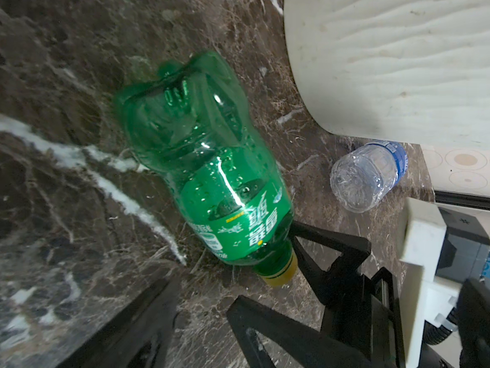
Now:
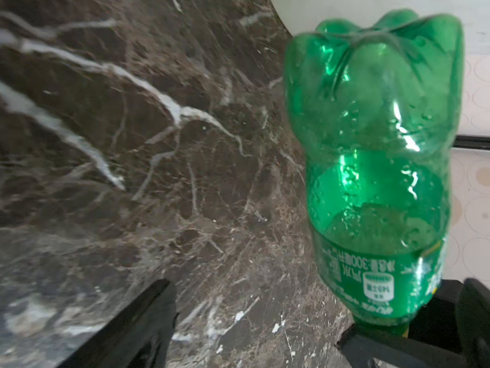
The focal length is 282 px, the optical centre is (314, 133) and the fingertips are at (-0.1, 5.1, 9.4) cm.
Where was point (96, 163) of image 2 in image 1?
[170, 246]
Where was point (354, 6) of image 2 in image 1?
[370, 111]
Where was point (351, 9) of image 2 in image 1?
[368, 113]
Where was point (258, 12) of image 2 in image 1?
[292, 110]
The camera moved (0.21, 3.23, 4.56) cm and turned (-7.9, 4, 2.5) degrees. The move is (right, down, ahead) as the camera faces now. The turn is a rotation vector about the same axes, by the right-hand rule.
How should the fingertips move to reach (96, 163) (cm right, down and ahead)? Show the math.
Match in image 1: (170, 246)
Lens distortion: small
Corrected for the turn = (170, 246) rotated by (7.9, -4, -2.5) degrees = (156, 213)
Parallax in x = 156 − 96 = 60 px
Pixels from centre = 156 − 314 = -158 px
Depth = (focal length × move right − pixels from centre × move ahead) / parallax = (282 × 0.21 − (-158) × 4.56) / 60 = (59.22 − (-720.48)) / 60 = 779.7 / 60 = 13.0 cm
Right of the camera = (x − centre x) × depth / focal length = (96 − 314) × 13.0 / 282 = -10.0 cm
Down from the camera = (y − centre y) × depth / focal length = (163 − 133) × 13.0 / 282 = 1.4 cm
From the fingertips = (right, down, depth) − fingertips = (-10.0, 1.4, 13.0) − (-0.1, 5.1, 9.4) = (-9.9, -3.7, 3.6) cm
Between the fingers? no
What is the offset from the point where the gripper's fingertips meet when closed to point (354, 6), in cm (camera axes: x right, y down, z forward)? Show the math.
Match in image 1: (370, 111)
Lens distortion: small, but non-square pixels can throw off triangulation
Depth by eye ≈ 20.6 cm
Right of the camera ≈ 2.9 cm
Down from the camera ≈ -8.7 cm
From the fingertips = (right, down, depth) − fingertips = (2.9, -8.7, 20.6) − (-0.1, 5.1, 9.4) = (3.0, -13.8, 11.2) cm
Between the fingers? no
